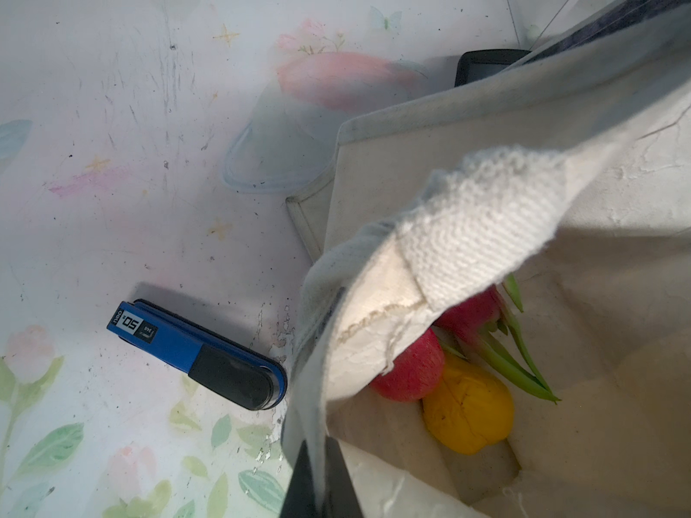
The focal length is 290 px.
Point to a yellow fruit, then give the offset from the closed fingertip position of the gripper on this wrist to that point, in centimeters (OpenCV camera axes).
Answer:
(468, 413), offset (9.1, 4.1, 10.7)

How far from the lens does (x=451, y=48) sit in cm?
38.2

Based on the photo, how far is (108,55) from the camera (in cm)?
30.0

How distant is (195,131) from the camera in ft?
0.972

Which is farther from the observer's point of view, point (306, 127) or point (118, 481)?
point (306, 127)

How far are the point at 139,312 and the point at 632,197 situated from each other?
362 mm

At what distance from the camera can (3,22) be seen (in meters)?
0.292

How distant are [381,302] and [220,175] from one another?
0.873 ft

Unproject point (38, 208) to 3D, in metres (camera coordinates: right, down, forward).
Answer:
(-0.291, -0.045, 0.252)

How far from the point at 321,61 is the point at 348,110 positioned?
6.4 cm

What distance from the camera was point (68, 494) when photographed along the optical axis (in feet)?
0.672

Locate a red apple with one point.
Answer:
(409, 372)

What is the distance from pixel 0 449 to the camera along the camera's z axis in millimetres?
201

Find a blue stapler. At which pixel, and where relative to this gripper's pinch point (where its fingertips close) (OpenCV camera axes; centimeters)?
(197, 354), offset (-10.7, 1.3, 12.4)

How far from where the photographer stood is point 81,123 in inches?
10.96

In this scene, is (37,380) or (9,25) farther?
(9,25)

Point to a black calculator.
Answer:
[484, 63]

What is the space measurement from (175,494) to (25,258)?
0.240m

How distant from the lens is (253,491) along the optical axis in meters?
0.230

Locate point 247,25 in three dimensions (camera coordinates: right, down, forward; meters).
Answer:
(-0.113, -0.247, 0.336)

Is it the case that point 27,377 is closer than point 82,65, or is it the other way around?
point 27,377
